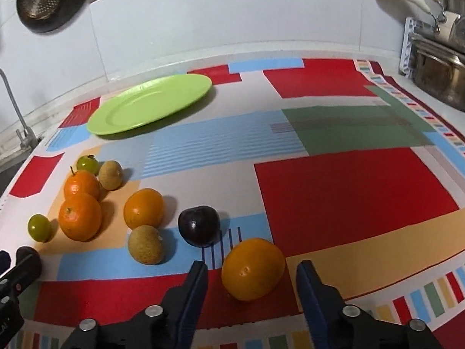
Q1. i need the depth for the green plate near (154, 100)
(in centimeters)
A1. around 34.9 cm

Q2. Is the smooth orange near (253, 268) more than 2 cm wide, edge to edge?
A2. yes

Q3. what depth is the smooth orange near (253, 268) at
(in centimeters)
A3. around 11.5 cm

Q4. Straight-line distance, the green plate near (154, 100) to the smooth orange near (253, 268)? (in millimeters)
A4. around 356 mm

